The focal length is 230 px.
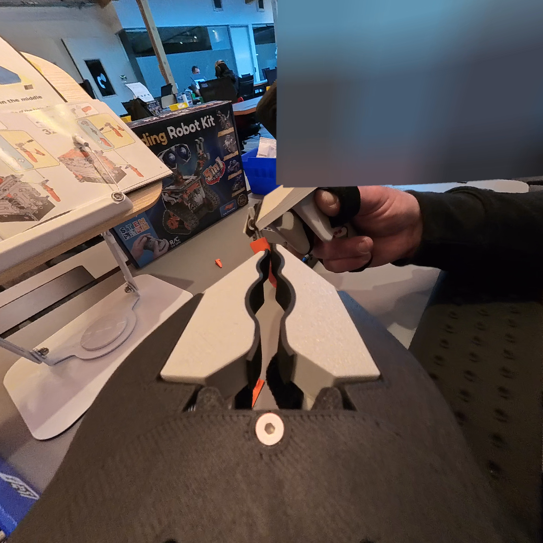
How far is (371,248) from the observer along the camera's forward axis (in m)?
0.214

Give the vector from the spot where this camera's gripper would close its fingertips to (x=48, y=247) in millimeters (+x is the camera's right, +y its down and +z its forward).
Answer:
(-214, -7, 67)

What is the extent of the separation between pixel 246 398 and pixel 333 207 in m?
0.206

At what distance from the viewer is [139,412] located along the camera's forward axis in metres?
0.056

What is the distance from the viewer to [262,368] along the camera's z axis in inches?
10.41

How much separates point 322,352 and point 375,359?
16 millimetres

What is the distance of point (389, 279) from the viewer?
336mm

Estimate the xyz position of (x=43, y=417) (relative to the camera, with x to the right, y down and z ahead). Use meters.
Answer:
(-0.255, 0.163, 0.255)

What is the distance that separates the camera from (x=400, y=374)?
0.064 meters

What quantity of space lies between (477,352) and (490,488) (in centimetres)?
10.8

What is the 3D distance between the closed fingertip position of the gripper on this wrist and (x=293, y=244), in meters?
0.050

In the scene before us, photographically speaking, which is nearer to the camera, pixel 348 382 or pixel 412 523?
pixel 412 523

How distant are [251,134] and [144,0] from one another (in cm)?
496.2

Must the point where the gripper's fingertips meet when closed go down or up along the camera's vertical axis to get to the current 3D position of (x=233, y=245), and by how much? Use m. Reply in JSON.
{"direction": "up", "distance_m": 0.039}

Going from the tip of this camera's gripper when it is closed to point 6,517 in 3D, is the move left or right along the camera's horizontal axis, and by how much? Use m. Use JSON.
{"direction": "left", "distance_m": 0.137}

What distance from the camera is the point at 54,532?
37 mm

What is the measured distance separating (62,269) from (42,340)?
0.723 ft

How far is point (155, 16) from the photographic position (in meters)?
4.999

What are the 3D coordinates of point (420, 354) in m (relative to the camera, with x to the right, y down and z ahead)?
(0.150, 0.084, 0.230)

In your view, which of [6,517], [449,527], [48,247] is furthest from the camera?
[48,247]

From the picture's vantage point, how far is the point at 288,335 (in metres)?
0.075

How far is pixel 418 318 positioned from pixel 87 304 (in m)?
0.514

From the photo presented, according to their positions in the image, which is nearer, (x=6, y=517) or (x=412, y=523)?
(x=412, y=523)

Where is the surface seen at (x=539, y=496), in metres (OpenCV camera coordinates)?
(0.176, 0.148, 0.149)

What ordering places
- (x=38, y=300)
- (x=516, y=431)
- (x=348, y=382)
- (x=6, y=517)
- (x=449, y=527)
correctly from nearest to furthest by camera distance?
(x=449, y=527)
(x=348, y=382)
(x=6, y=517)
(x=516, y=431)
(x=38, y=300)

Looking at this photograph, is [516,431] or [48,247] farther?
[48,247]

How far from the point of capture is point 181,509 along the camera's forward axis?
0.128 ft
